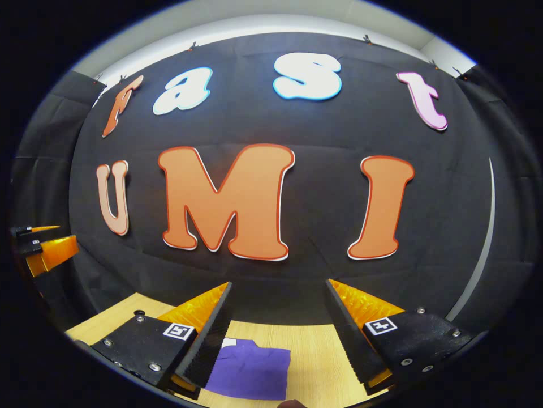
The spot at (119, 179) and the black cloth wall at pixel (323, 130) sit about 64.0 cm from each other.
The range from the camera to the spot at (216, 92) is 38.8 cm.
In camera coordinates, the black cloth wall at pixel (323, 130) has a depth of 36.9 cm.
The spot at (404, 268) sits 41.1 cm from the camera.
